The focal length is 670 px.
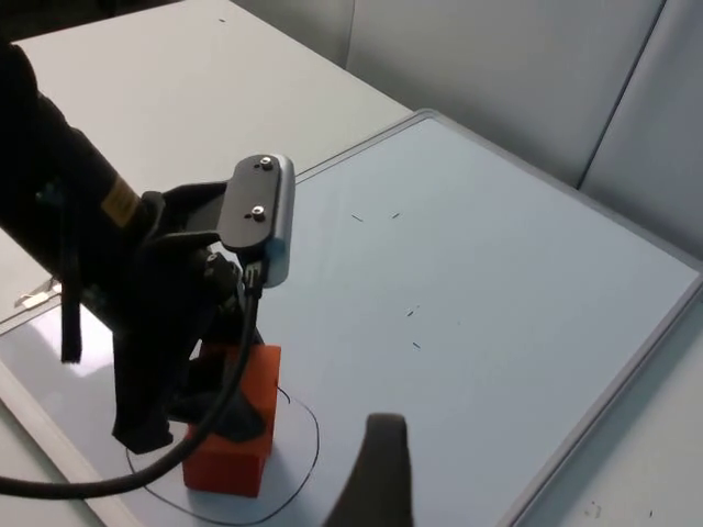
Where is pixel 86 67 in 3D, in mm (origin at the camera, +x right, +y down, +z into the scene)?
(-320, -262, 820)

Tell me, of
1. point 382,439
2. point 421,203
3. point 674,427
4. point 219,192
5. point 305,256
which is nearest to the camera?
point 382,439

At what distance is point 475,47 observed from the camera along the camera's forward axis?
2.668 feet

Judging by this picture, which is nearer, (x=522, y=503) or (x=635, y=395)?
(x=522, y=503)

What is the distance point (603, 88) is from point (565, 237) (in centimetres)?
16.6

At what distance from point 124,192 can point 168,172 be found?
408 millimetres

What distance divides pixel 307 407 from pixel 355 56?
2.036 feet

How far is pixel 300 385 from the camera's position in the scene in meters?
0.526

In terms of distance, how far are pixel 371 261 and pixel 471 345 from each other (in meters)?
0.127

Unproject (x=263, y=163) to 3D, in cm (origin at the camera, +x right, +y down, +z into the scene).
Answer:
(-4.5, -6.1, 34.2)

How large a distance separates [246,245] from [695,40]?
53.9 centimetres

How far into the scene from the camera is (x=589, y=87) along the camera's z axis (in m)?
0.730

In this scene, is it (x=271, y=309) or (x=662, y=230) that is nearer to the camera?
(x=271, y=309)

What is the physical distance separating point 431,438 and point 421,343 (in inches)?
3.69

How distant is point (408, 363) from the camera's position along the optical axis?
1.828 ft

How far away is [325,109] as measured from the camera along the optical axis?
832mm

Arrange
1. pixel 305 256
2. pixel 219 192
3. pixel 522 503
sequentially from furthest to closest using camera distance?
pixel 305 256 > pixel 522 503 > pixel 219 192

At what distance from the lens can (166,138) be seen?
741mm

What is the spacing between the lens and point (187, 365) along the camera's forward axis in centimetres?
34.5

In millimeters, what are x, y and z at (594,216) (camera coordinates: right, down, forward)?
(269, -73, 742)

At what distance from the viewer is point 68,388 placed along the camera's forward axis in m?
0.497

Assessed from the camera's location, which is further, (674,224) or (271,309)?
(674,224)

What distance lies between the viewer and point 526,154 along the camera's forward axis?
82.6 cm
